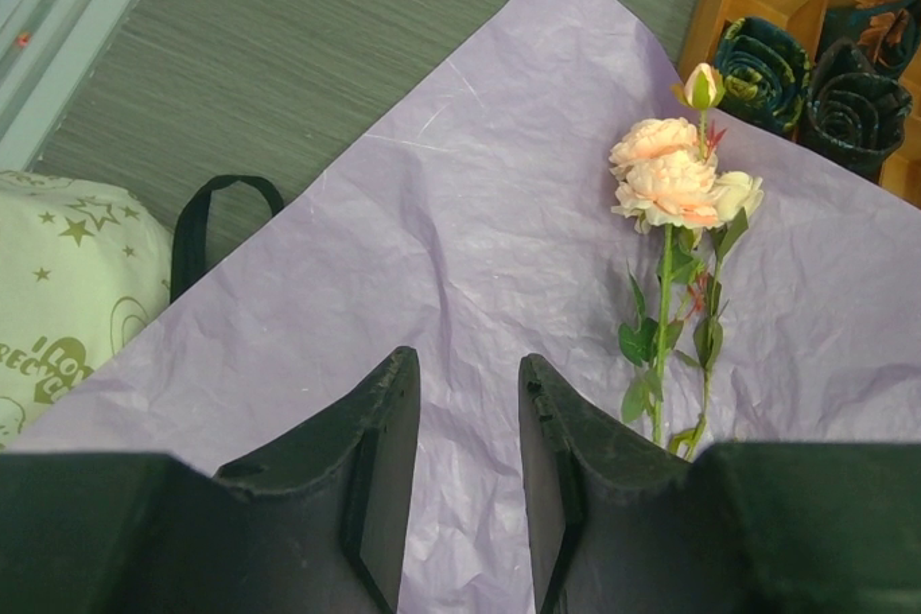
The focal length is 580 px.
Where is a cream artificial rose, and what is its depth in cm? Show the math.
Location: (667, 193)
Endpoints: (616, 193), (715, 187)
Apparent size = √((715 − 616)² + (193 − 187)²) = 99 px
Actual size ≈ 6.6 cm
Depth = focal length × actual size / apparent size = 580 × 6.6 / 99 = 38.7 cm
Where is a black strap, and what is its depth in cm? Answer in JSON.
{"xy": [187, 260], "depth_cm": 33.4}
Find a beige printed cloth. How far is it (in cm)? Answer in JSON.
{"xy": [37, 251], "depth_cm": 27.6}
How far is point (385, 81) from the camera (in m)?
0.428
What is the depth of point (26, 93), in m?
0.386
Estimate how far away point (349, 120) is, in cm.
41.6
